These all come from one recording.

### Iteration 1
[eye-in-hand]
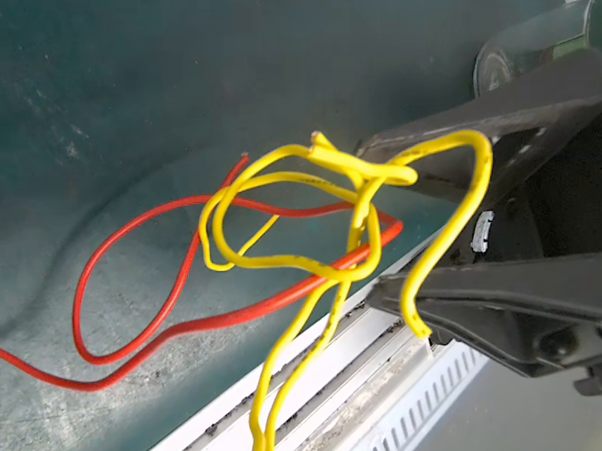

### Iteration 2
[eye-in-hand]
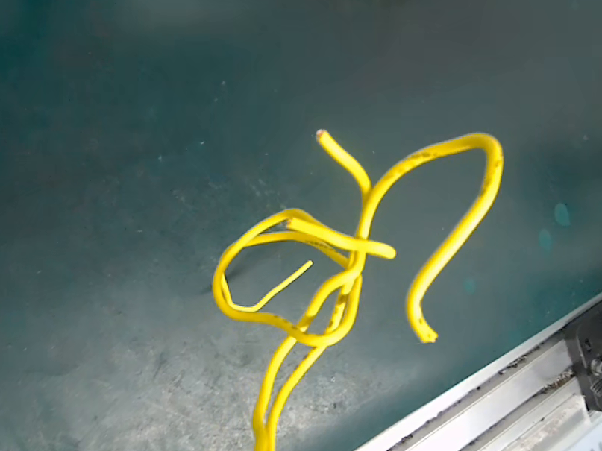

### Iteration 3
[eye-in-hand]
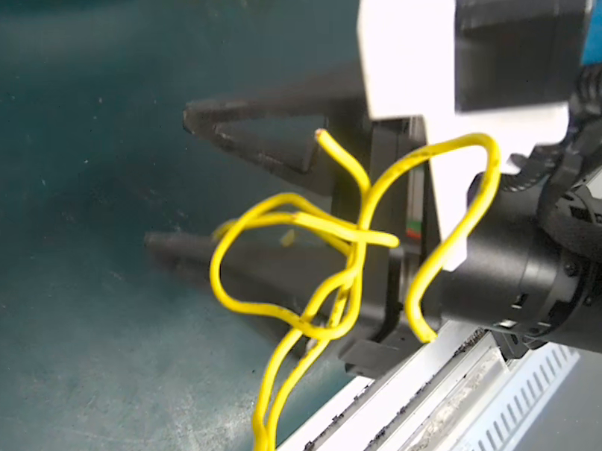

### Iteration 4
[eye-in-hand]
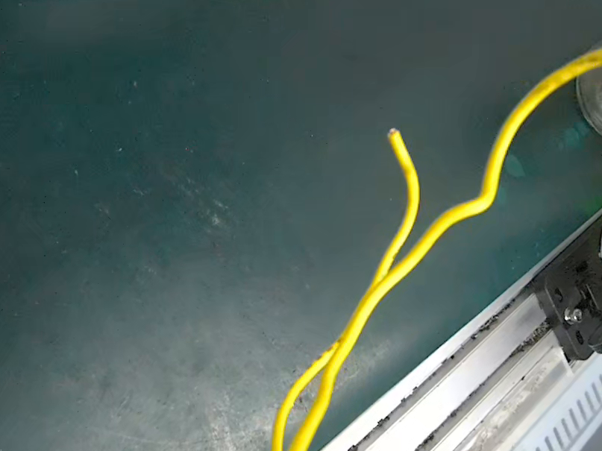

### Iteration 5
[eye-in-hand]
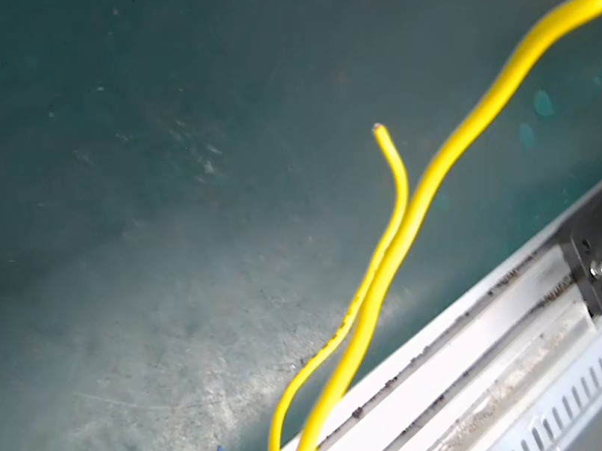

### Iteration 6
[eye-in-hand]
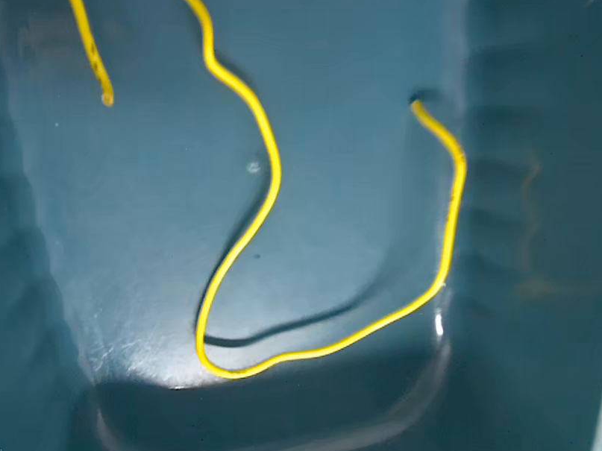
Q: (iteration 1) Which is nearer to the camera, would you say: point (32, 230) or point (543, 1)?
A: point (32, 230)
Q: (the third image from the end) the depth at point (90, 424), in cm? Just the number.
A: 23.7
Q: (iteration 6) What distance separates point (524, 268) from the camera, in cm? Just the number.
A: 15.8
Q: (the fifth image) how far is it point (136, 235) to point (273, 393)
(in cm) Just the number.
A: 10.9
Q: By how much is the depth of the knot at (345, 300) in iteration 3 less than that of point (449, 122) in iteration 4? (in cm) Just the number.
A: 23.8
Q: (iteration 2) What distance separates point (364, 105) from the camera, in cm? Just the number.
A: 35.0
